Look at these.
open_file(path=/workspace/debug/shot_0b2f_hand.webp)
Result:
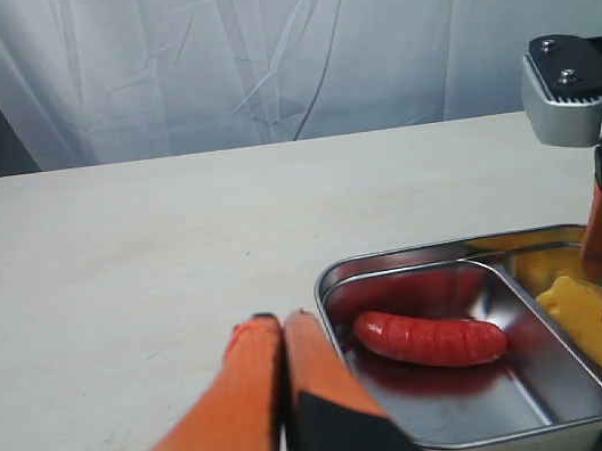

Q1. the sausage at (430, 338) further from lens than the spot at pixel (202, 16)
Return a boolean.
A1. False

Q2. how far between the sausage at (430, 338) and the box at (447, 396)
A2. They're about 3.5 cm apart.

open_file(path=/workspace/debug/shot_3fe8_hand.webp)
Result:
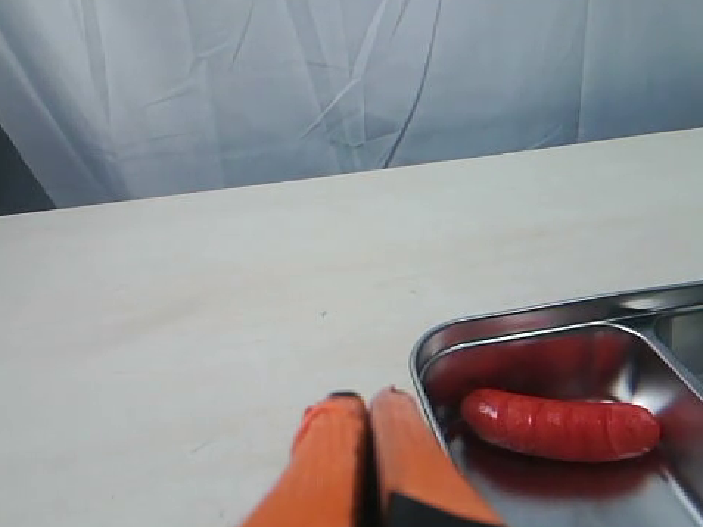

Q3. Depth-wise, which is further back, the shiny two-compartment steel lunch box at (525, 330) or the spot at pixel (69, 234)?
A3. The spot at pixel (69, 234) is deeper.

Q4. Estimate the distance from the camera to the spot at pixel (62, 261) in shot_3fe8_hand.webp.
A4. About 56.7 cm from the camera.

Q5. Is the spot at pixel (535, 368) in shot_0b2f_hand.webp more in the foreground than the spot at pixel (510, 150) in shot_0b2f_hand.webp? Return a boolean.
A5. True

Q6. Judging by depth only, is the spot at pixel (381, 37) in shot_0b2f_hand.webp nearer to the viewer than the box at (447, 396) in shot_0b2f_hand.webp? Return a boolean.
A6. False

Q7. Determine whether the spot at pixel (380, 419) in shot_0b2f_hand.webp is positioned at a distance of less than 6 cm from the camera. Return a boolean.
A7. False

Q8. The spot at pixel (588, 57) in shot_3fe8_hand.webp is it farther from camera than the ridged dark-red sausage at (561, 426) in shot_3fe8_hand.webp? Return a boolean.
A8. True

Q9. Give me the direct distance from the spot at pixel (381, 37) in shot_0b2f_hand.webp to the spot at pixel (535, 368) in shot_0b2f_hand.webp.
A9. Looks like 51.6 cm.

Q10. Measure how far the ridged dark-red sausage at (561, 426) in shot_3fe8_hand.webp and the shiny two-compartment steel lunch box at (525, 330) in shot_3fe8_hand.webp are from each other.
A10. Straight line: 5.1 cm.

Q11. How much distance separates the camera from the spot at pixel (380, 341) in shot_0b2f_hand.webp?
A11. 36.2 cm, roughly.

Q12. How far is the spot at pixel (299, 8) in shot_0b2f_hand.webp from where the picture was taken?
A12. Approximately 69.9 cm.

